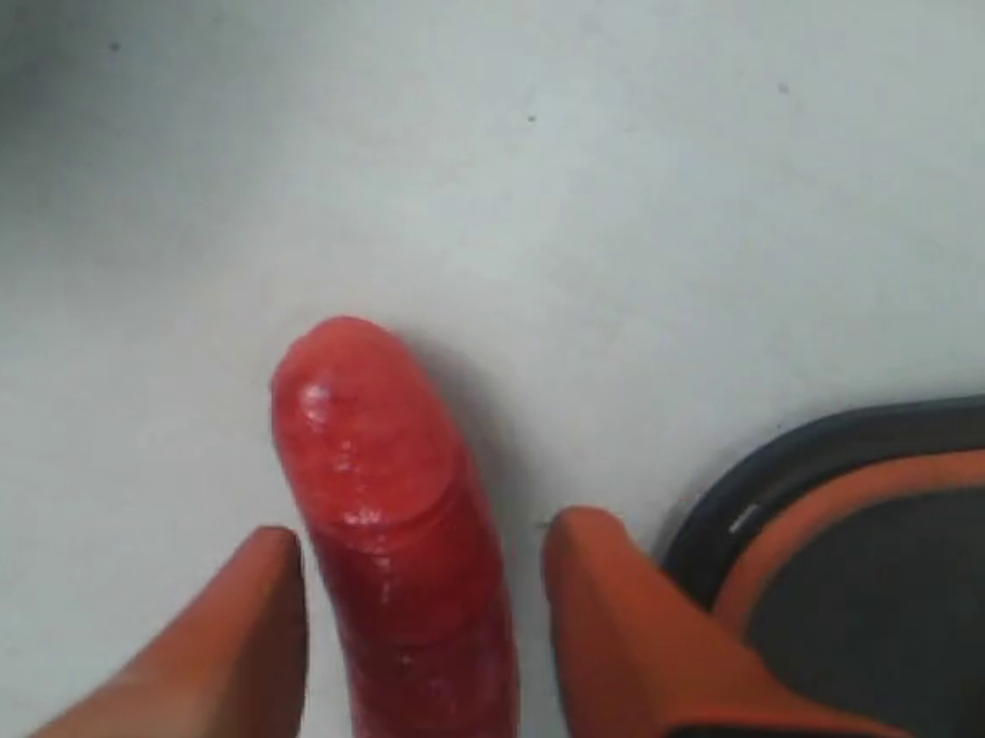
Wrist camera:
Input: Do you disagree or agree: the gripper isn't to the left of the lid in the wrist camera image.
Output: disagree
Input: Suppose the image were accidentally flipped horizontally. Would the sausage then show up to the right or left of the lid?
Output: right
